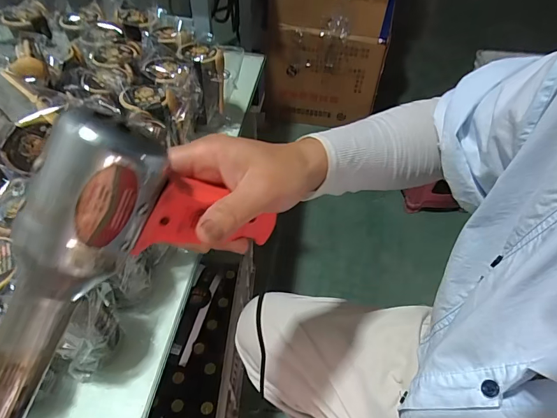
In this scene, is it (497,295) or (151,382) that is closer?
(497,295)

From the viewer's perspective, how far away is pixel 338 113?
1.630m

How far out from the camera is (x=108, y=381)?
0.424 m

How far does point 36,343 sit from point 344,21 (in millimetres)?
1427

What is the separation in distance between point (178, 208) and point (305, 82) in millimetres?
1426

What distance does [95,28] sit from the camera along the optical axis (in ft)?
2.156

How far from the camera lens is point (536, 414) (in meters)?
0.226

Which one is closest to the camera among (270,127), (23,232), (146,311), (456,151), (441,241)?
(23,232)

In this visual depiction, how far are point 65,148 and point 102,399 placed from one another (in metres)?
0.344

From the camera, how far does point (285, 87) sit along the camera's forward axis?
5.159 feet

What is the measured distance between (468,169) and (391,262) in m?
0.920

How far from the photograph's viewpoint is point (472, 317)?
0.821ft

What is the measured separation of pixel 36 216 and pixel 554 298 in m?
0.288

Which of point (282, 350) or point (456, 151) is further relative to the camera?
point (282, 350)

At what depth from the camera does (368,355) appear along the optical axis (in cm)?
46.3

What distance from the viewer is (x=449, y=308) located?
0.340 metres

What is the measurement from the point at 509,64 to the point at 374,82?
1.272 m

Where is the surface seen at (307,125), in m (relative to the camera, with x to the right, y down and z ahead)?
(0.135, -0.374, 1.725)

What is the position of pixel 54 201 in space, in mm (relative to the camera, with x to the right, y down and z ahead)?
(-101, -3, 178)

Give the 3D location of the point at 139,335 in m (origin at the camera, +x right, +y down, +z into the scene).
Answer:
(-0.166, 0.153, 0.461)

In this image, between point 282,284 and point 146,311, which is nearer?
point 146,311

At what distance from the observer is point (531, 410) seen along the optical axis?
0.230 m

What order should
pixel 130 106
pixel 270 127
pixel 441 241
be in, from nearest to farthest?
pixel 130 106 < pixel 441 241 < pixel 270 127
